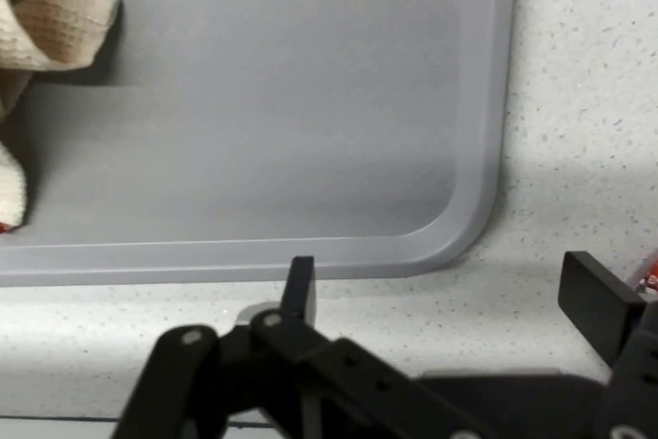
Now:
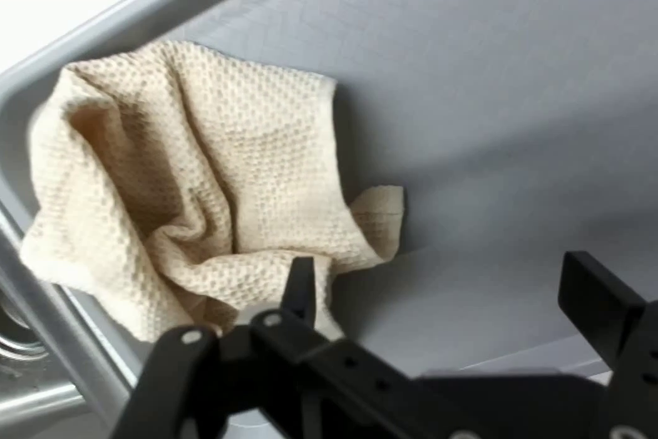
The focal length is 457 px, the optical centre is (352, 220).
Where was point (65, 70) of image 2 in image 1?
out of view
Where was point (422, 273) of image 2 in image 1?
[132, 118]
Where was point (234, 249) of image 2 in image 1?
out of view
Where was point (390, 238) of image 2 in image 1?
[84, 50]
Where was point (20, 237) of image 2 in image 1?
out of view
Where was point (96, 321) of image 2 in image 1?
out of view
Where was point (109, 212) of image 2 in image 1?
out of view
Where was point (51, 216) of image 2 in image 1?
out of view
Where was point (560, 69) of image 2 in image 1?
out of view
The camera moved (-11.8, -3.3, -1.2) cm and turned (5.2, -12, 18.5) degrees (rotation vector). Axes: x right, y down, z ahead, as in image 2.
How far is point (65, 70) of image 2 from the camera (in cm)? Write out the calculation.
Same point in image 1: out of view, so can't triangulate
Depth by eye ≈ 23.5 cm
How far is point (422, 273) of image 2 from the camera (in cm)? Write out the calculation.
Same point in image 1: (132, 118)
Lens distortion: small
Corrected for the turn = (132, 118) rotated by (-5.2, 12, -18.5) degrees = (228, 220)
Parallax in x = 228 - 422 = -194 px
Pixels from centre = 228 - 352 = -124 px
Depth = (focal length * move right - pixels from centre * move ahead) / parallax = (457 * (-11.8) - (-124) * (-1.2)) / (-194) = (-5392.6 - 148.8) / (-194) = -5541.4 / (-194) = 28.6 cm
